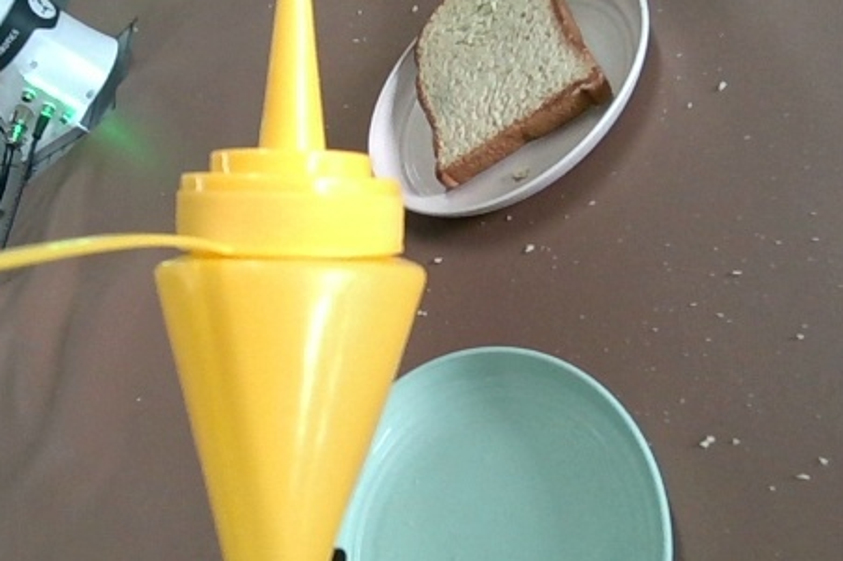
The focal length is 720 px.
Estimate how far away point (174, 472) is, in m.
0.551
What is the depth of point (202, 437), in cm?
11.1
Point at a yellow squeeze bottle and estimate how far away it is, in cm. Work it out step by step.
Position in the image: (290, 325)
Edges: (173, 347), (383, 404)
Size in the image = √((383 − 173)² + (404 − 347)²) = 218 px
True size ≈ 3.4 cm
Depth = focal length × true size ÷ size in the image = 720 × 3.4 ÷ 218 = 11.2 cm
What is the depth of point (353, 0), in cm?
66.5
